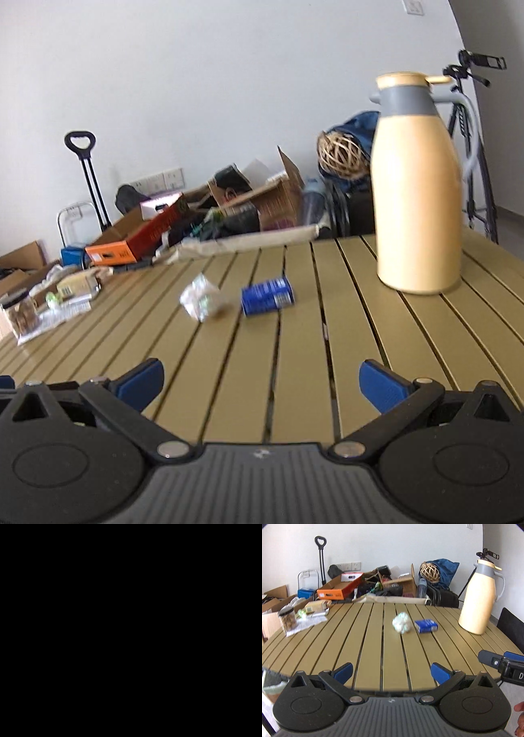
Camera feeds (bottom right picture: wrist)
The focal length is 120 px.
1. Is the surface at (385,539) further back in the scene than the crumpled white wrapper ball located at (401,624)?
yes
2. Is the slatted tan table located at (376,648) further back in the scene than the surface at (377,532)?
no
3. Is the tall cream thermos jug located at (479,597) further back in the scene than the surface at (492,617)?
no
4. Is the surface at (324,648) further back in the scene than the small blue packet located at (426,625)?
no
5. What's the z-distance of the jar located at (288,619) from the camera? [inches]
about 15.2 in
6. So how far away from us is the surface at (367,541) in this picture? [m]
about 0.908 m
